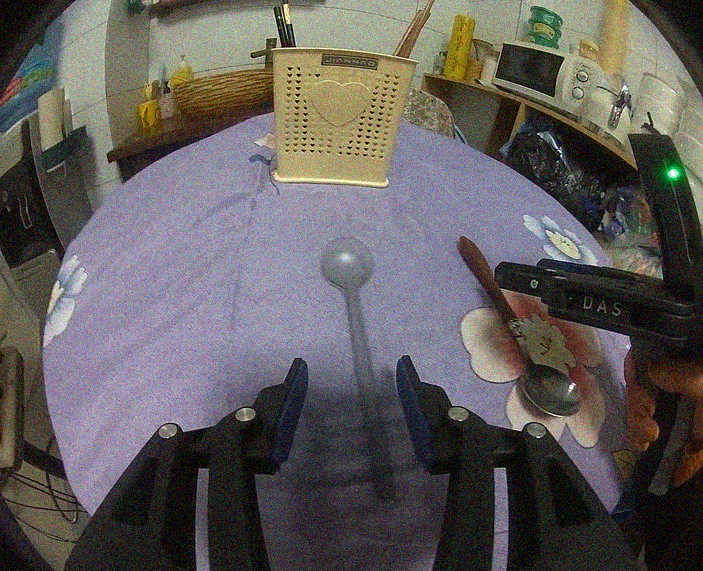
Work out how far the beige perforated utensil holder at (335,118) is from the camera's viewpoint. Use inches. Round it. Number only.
9

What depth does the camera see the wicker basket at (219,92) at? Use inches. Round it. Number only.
21

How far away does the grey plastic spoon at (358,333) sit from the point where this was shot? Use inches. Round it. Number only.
6

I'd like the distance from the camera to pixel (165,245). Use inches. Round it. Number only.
7

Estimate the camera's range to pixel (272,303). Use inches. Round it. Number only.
6

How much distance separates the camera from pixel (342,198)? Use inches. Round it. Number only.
10

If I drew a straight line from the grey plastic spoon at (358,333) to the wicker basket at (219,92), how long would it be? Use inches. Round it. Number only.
31

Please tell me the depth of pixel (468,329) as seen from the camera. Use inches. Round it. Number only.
7

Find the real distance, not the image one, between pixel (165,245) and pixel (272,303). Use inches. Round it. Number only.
5

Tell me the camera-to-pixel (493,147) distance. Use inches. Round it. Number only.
38

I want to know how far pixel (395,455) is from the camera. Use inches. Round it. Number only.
4

